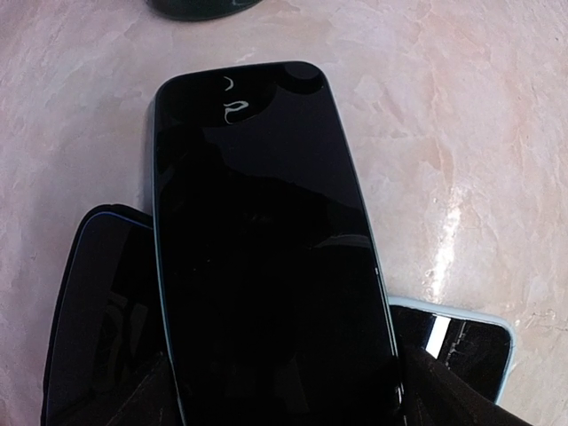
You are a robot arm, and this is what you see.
Input: The dark phone near 279,326 closer than 2 inches to the fingertips? Answer yes or no.
Output: yes
